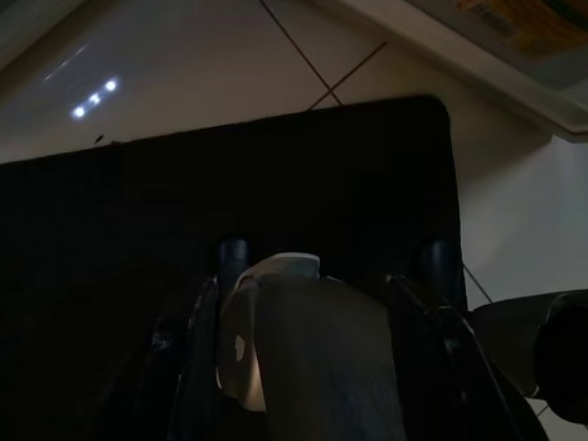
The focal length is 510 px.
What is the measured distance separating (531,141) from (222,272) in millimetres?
468

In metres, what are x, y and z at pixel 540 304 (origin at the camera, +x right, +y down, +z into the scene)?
(0.208, 0.071, 0.433)

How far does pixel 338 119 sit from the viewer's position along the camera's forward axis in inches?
25.82

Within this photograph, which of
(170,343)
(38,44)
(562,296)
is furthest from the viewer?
(38,44)

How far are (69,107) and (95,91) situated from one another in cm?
3.5

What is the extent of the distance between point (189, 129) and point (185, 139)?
13mm

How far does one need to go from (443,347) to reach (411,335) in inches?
0.54

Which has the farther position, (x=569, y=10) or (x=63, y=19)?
(x=63, y=19)

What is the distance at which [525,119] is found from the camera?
716mm

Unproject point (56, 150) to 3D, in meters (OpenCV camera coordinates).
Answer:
(-0.277, -0.082, 0.571)

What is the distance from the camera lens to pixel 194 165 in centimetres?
61.4

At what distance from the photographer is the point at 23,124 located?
1.824 feet

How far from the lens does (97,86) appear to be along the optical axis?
57.4 cm

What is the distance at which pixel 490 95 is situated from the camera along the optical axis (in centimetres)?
68.6

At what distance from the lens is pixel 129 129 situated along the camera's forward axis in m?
0.591

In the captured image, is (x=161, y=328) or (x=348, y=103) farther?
(x=348, y=103)

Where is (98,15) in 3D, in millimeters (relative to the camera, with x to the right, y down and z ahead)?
(-221, -232, 561)

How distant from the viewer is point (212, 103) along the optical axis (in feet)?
2.020

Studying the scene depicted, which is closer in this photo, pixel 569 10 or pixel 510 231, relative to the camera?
pixel 569 10

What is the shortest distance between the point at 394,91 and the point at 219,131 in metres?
0.237

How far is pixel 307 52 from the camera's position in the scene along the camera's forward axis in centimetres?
64.0

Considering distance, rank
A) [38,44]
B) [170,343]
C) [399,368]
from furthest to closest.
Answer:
[38,44] > [399,368] > [170,343]

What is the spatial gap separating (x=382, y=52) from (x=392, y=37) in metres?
0.035
